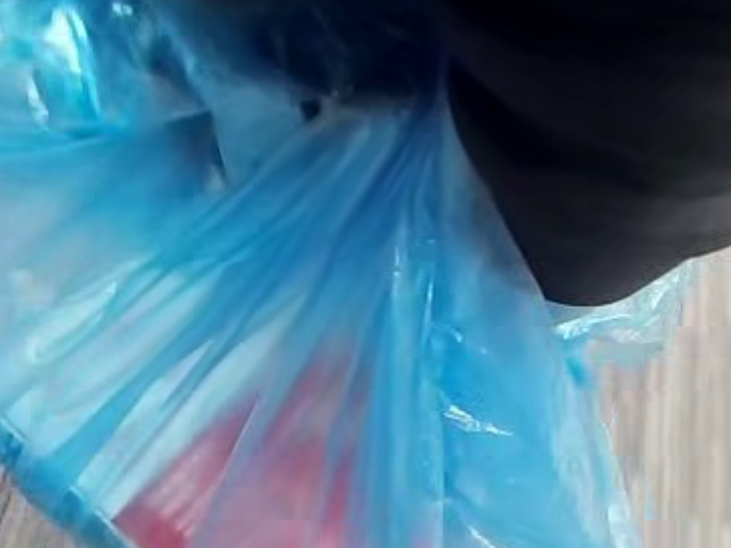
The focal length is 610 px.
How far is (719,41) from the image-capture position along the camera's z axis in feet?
0.180

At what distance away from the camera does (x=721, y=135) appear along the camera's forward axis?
66 millimetres

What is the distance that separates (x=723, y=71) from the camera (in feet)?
0.191

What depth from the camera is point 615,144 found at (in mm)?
72

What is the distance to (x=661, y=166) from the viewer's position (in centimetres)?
7.3

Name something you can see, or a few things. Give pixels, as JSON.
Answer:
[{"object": "red label", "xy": [236, 542]}]
